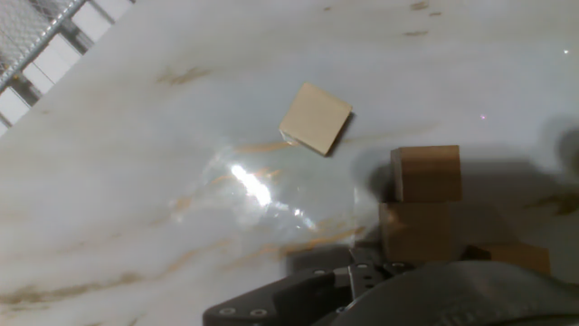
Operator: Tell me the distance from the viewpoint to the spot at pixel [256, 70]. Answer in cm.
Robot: 24.9cm.
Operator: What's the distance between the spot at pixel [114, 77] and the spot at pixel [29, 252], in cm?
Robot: 11.7cm.
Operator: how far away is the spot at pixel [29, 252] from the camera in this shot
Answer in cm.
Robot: 24.7cm.
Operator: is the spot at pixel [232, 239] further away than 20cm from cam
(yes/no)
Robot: Yes.
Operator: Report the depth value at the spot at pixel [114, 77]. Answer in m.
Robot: 0.252m.
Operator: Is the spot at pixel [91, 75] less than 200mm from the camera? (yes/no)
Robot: No.
